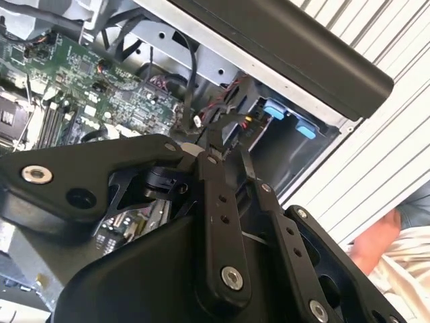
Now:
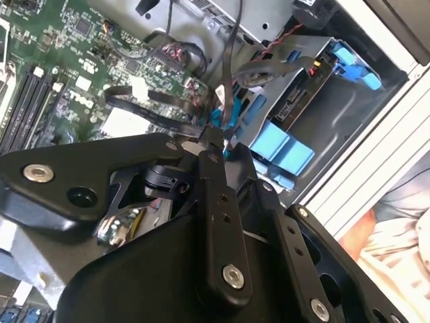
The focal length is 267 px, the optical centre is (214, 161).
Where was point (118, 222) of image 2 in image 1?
[128, 219]
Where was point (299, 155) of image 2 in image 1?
hidden
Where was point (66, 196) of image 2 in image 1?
on the gripper
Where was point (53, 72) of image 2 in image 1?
[65, 104]
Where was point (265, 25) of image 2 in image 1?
[220, 70]
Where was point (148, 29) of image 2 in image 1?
[140, 62]
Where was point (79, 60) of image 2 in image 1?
[85, 92]
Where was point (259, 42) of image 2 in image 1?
[217, 85]
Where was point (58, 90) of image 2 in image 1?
[69, 119]
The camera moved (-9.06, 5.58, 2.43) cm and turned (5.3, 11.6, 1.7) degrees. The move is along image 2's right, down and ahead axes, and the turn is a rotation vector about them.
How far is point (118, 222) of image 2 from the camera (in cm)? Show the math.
Match in image 1: (128, 219)
Lens distortion: small
Without the rotation = (128, 219) rotated by (-5.3, -11.6, -1.7) degrees = (62, 256)
Parallax in x = 62 − 118 = -56 px
Pixels from centre = 62 − 214 = -152 px
Depth = (focal length × move right − pixels from centre × move ahead) / parallax = (267 × (-9.06) − (-152) × 2.43) / (-56) = (-2419.02 − (-369.36)) / (-56) = -2049.66 / (-56) = 36.6 cm
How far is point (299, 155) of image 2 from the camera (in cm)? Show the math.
Match in image 1: hidden, so can't triangulate
Depth by eye ≈ 22.3 cm
